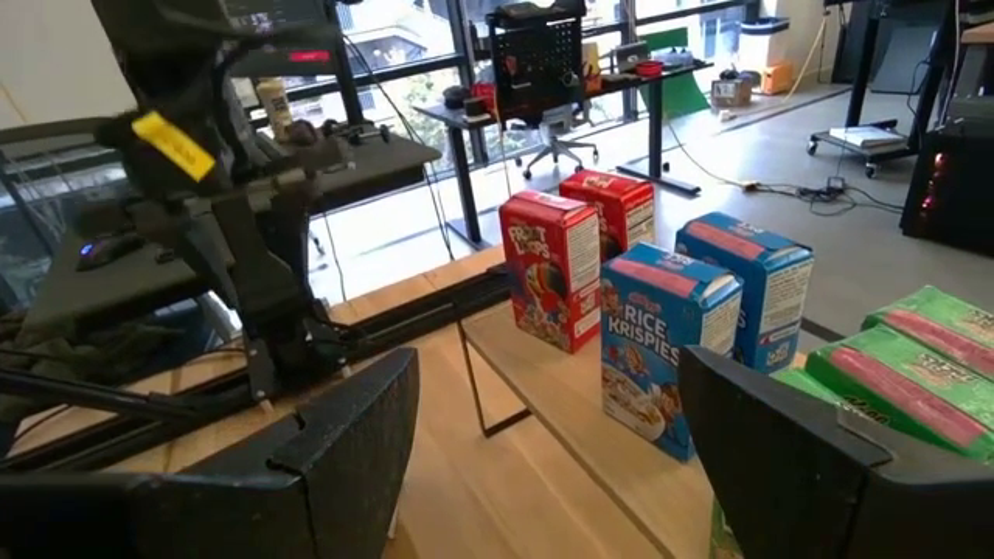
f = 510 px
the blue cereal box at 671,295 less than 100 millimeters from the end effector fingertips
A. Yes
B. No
B

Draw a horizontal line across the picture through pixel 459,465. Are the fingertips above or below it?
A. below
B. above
B

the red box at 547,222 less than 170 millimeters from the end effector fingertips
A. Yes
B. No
B

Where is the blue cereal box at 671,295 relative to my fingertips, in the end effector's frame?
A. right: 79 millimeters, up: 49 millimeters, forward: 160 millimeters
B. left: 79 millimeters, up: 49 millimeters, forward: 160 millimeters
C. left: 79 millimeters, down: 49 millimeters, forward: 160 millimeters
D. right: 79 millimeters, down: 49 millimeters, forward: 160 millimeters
D

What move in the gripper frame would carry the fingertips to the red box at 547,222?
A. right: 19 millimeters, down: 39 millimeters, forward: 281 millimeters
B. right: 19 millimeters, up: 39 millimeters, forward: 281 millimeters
A

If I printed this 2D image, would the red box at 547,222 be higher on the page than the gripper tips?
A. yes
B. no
A

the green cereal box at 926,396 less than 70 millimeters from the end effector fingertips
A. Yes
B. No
B

